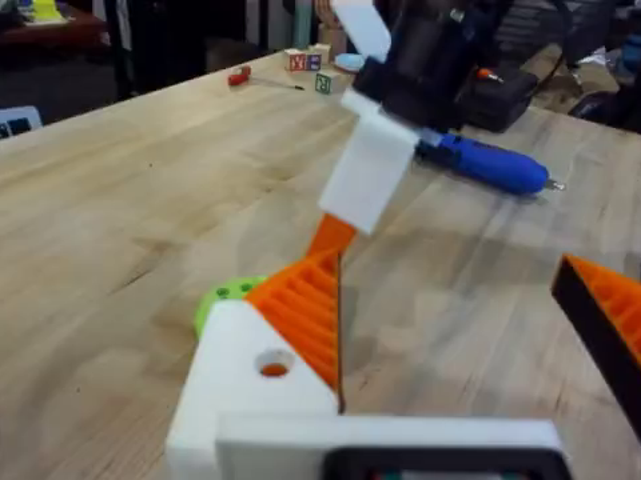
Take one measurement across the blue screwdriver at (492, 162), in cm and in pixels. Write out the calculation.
Actual size ≈ 4.2 cm
Endpoints: (486, 181), (497, 148)
Apparent size = √((497 − 486)² + (181 − 148)²) = 35 px
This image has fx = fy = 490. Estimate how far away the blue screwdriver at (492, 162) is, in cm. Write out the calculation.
Distance = focal length × actual size ÷ apparent size = 490 × 4.2 ÷ 35 = 58.8 cm
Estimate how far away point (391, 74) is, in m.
0.270
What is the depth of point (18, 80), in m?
2.958
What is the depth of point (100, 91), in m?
2.928
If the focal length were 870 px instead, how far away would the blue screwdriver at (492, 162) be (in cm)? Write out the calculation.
Distance = focal length × actual size ÷ apparent size = 870 × 4.2 ÷ 35 = 104.4 cm
